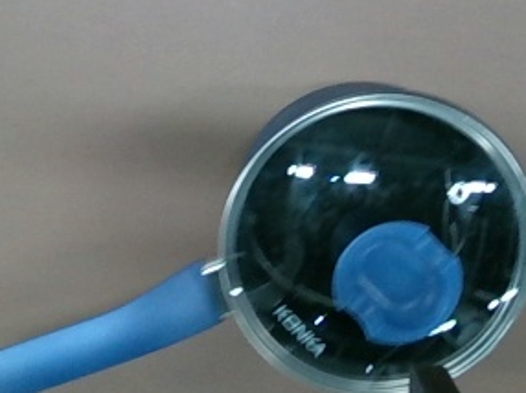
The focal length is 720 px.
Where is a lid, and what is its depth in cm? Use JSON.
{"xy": [379, 243], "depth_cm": 34.0}
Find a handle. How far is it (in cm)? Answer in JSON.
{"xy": [94, 336], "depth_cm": 38.0}
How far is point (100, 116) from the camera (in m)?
0.457
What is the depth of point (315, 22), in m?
0.449
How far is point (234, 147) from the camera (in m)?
0.462
